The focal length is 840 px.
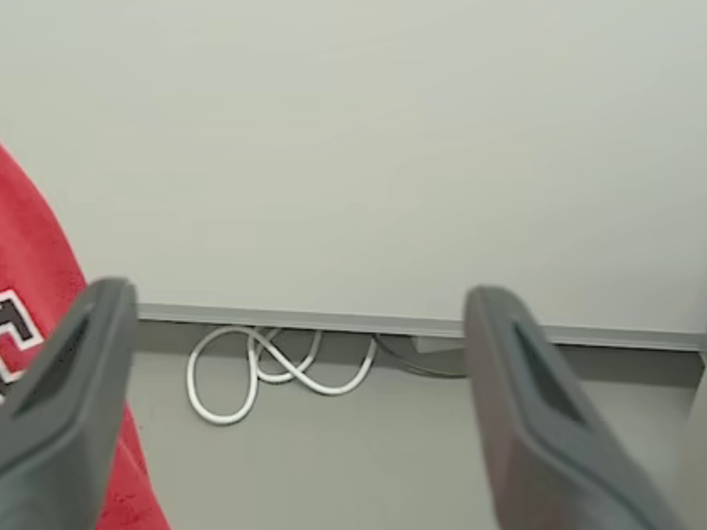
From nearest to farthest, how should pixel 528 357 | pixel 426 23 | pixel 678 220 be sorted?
pixel 528 357, pixel 426 23, pixel 678 220

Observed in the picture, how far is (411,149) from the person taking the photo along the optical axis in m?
0.733

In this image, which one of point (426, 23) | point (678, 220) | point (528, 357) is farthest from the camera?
point (678, 220)

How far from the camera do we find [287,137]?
0.743 meters

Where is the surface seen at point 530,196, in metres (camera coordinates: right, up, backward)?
(0.155, 0.061, -0.744)

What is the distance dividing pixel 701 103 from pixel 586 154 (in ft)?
0.315

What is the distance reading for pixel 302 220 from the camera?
2.586 ft

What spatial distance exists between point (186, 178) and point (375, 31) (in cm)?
22.9

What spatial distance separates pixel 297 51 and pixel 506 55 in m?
0.173

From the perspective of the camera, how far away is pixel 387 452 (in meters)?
0.783

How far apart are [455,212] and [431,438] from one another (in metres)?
0.218

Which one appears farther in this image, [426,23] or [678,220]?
[678,220]

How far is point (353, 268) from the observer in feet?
2.651

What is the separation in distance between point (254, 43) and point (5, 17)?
226 millimetres

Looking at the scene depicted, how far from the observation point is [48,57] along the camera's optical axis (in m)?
0.731

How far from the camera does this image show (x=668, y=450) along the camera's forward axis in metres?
0.778

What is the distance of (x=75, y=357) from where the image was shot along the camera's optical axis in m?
0.090

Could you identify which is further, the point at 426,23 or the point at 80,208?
the point at 80,208

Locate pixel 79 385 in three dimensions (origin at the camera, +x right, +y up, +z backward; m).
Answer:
(-0.029, -0.012, -0.085)

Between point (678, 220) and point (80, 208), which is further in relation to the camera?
point (80, 208)

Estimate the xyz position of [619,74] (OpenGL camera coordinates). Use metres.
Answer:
(0.211, 0.153, -0.677)

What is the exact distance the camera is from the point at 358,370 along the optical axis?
0.884m

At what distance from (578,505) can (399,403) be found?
77.8 centimetres
